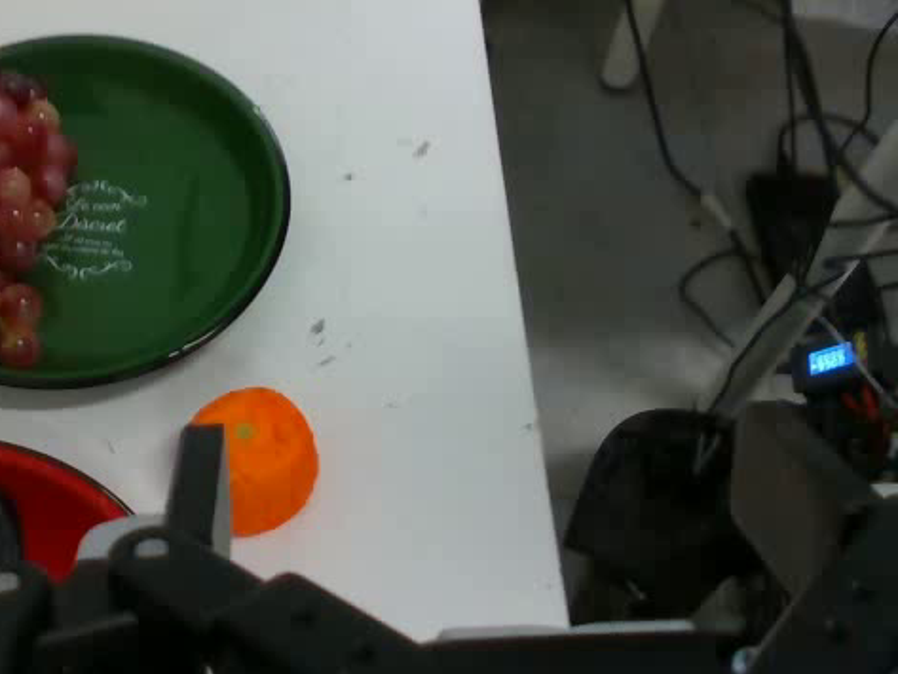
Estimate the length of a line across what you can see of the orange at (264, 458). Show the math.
Real size: about 6.2 cm
Edges: (239, 389), (286, 519)
Apparent size = sqrt((286 - 239)^2 + (519 - 389)^2) = 138 px
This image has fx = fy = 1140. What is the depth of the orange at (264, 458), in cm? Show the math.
Depth = focal length * real size / apparent size = 1140 * 6.2 / 138 = 51.2 cm
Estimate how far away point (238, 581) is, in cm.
12.8
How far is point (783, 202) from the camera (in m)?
1.25
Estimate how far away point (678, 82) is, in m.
1.38
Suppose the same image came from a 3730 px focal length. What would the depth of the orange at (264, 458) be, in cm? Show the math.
Depth = focal length * real size / apparent size = 3730 * 6.2 / 138 = 167.6 cm
